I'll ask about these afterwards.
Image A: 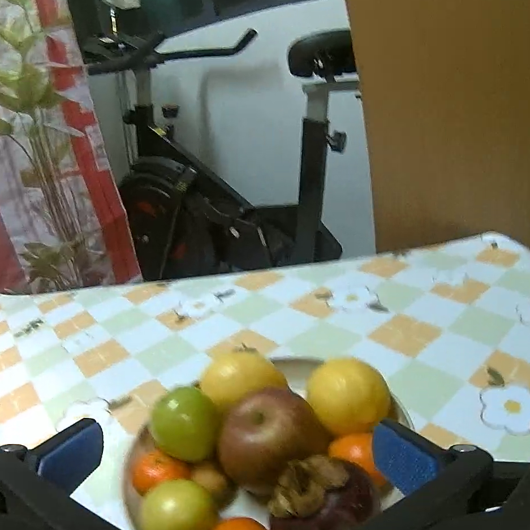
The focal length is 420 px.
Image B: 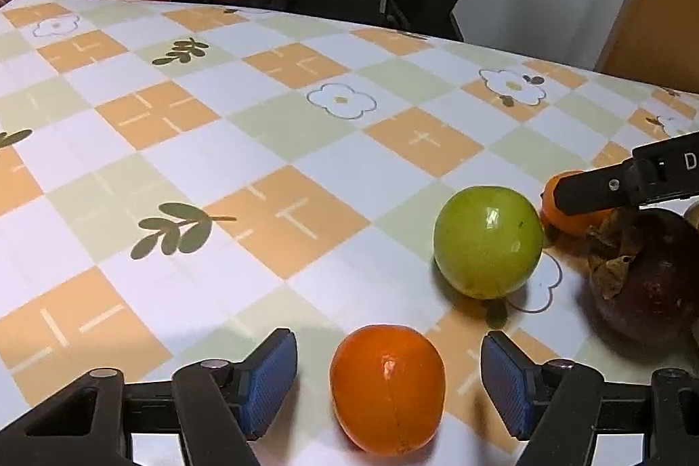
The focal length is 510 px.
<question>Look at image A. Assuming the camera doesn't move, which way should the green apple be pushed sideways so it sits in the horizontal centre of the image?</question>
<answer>Right</answer>
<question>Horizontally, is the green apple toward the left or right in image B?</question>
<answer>Right</answer>
